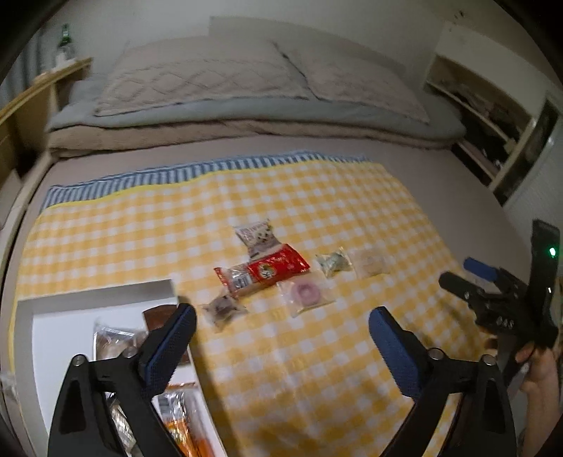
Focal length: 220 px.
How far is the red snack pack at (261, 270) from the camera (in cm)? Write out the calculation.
Physical size: about 12.0 cm
Opposite edges: (223, 284), (301, 256)
Size in the image = sqrt((301 - 223)^2 + (284 - 256)^2) = 83 px
Distance = focal length * physical size / size in the image = 220 * 12.0 / 83 = 31.8 cm
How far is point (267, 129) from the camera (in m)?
0.593
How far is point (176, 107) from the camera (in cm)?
47.1
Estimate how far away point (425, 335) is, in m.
0.278
